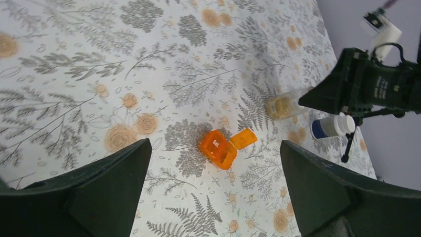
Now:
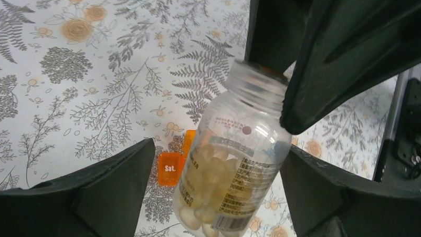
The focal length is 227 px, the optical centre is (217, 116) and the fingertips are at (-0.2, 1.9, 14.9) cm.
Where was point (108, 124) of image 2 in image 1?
[193, 86]
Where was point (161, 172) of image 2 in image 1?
[209, 141]
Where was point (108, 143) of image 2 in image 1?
[185, 97]
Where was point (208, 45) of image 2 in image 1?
[270, 92]
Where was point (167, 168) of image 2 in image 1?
[214, 142]
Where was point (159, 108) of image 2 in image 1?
[225, 103]
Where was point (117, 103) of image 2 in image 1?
[205, 78]
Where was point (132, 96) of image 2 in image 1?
[215, 82]
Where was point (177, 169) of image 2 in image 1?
[219, 148]
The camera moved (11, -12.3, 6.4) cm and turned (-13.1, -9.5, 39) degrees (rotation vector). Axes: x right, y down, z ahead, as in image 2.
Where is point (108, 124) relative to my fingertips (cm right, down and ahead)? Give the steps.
Same point in image 1: (193, 86)
Lens distortion: small
With the camera's turn undone = (193, 86) rotated by (13.1, 9.5, -39) degrees = (196, 46)
Disparity in x = 196 - 108 = 88 px
Pixels from centre = 196 - 217 = -21 px
Depth = (focal length * move right - pixels from centre * move ahead) / disparity = (227 * 11 - (-21) * 6.4) / 88 = (2497 - (-134.4)) / 88 = 2631.4 / 88 = 29.9 cm
Right of the camera ~ -14.5 cm
Down from the camera ~ 1.0 cm
Offset = (right, down, depth) - fingertips = (-14.5, 1.0, 29.9) - (-0.2, 1.9, 14.9) = (-14.3, -0.9, 15.0) cm
Is that point where the fingertips would close? no
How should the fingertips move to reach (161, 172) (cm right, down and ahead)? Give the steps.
Same point in image 1: (209, 141)
Lens distortion: small
With the camera's turn undone = (209, 141) rotated by (13.1, 9.5, -39) degrees = (245, 80)
Disparity in y = 80 - 172 = -92 px
Pixels from centre = 80 - 116 = -36 px
Depth = (focal length * move down - pixels from centre * move ahead) / disparity = (227 * (-12.3) - (-36) * 6.4) / (-92) = (-2792.1 - (-230.4)) / (-92) = -2561.7 / (-92) = 27.8 cm
Right of the camera = (x - centre x) * depth / focal length = (161 - 217) * 27.8 / 227 = -6.9 cm
Down from the camera = (y - centre y) * depth / focal length = (172 - 116) * 27.8 / 227 = 6.9 cm
Offset = (right, down, depth) - fingertips = (-6.9, 6.9, 27.8) - (-0.2, 1.9, 14.9) = (-6.7, 5.0, 12.9) cm
Is that point where the fingertips would close? no
